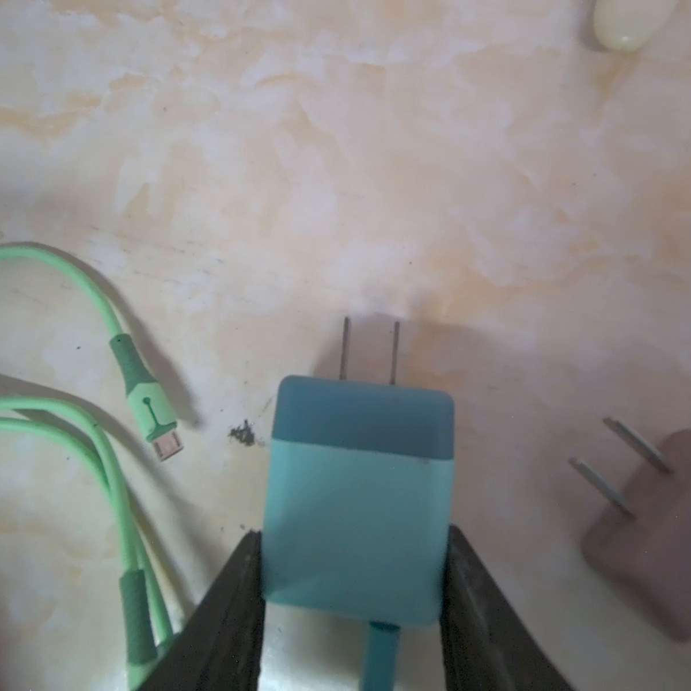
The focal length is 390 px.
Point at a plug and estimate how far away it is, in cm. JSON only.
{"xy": [157, 421], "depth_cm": 10.9}
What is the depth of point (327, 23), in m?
0.138
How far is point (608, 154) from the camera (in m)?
0.118
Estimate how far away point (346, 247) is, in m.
0.122
